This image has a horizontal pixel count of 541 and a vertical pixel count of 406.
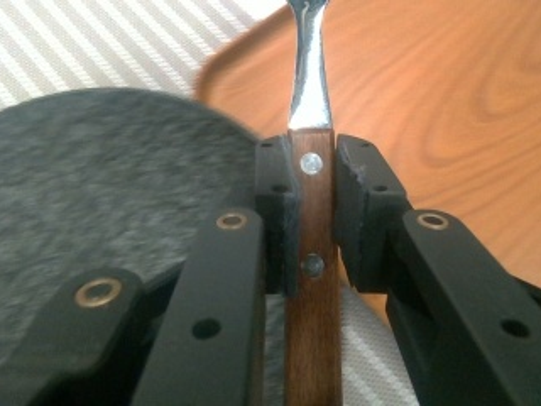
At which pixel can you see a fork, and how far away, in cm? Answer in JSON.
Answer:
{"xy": [313, 254], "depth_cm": 9.9}

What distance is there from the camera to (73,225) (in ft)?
0.57

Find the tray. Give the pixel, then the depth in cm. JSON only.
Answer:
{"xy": [477, 110], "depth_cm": 20.4}

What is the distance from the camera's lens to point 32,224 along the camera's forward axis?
0.564 feet

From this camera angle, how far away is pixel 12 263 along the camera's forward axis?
167 mm

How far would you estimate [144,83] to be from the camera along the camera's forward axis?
210 millimetres

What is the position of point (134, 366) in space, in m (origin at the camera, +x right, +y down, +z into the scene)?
(-0.023, 0.028, 0.064)

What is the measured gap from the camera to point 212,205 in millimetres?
174

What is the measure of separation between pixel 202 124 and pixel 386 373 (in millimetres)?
148

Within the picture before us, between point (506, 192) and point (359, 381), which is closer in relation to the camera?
point (359, 381)

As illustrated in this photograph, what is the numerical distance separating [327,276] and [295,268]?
0.041ft

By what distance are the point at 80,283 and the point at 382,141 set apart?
0.17m

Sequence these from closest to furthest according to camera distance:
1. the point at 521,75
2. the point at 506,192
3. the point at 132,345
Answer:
the point at 132,345, the point at 506,192, the point at 521,75

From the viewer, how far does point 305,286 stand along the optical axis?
0.320 ft

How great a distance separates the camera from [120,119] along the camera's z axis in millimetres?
182

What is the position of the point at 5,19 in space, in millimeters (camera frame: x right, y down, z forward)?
(-155, -107, 221)

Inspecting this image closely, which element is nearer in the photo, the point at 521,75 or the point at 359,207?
the point at 359,207

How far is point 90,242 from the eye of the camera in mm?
171

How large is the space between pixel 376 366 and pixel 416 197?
0.284ft
